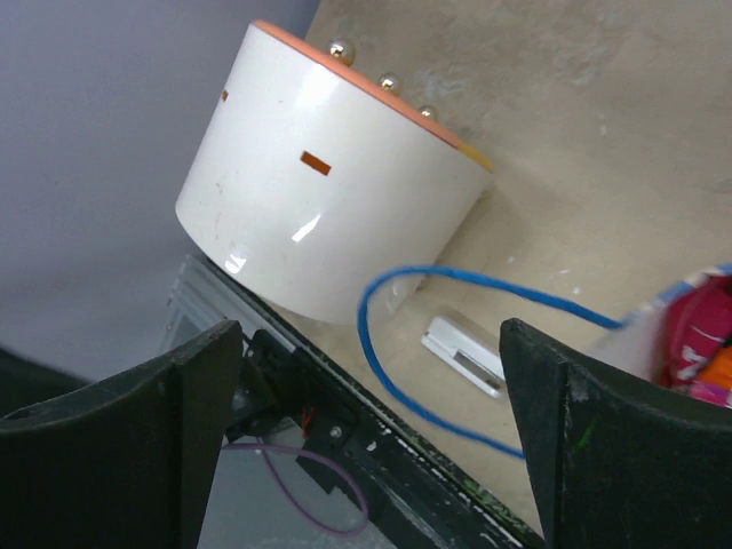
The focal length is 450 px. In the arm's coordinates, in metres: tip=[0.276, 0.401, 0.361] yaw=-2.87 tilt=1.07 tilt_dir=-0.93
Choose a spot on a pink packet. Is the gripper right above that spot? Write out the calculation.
Pink packet: pixel (693, 344)
Spot straight below the gripper: (565, 314)
Gap right in the image ≈ 0.098 m
Gap up in the image ≈ -0.017 m
Image right, in the arm's axes = (cos(yaw), sin(yaw)) = (cos(-2.87), sin(-2.87)) = (-0.963, -0.268)
Image up, in the arm's axes = (-sin(yaw), cos(yaw)) = (0.268, -0.963)
Move = gap right * image right + gap up * image up = 0.098 * (-0.963, -0.268) + (-0.017) * (0.268, -0.963) = (-0.099, -0.010) m
New position = tip + move = (0.276, 0.401) + (-0.099, -0.010) = (0.177, 0.391) m
Distance to move = sqrt((-0.099)^2 + (-0.010)^2) = 0.100 m
Lined up (within 0.02 m)? 0.100 >= 0.02, so no
